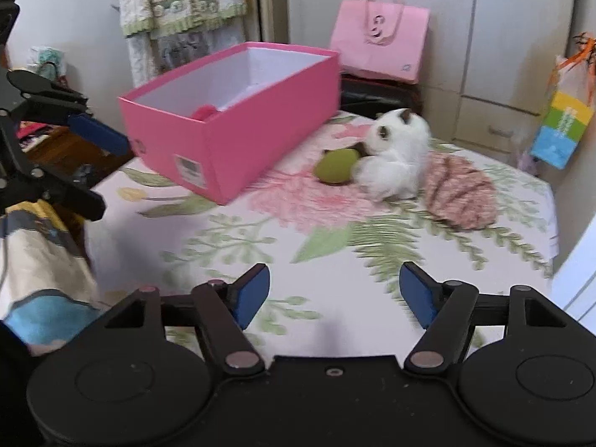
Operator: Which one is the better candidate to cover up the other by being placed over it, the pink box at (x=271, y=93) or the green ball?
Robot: The pink box
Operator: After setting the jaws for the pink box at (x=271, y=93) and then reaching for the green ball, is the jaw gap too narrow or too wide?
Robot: Too wide
